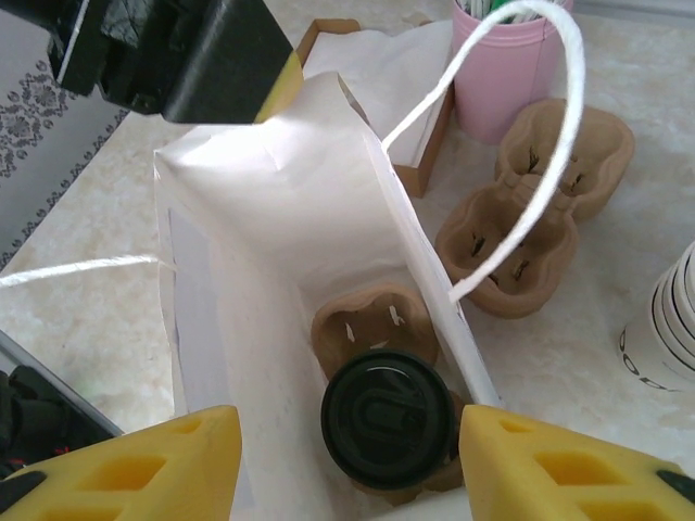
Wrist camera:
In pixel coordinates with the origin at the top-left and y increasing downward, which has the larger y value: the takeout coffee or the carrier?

the takeout coffee

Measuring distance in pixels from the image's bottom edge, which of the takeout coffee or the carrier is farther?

the carrier

